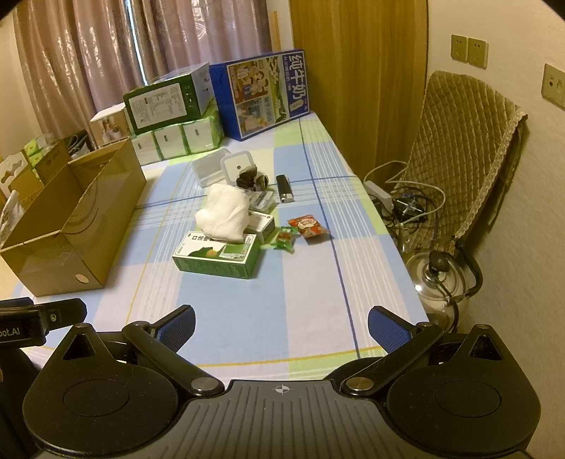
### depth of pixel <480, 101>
around 0.486 m

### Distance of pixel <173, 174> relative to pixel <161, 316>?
around 0.406 m

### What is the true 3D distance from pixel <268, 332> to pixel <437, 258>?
around 0.377 m

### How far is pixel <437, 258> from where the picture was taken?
around 0.467 m

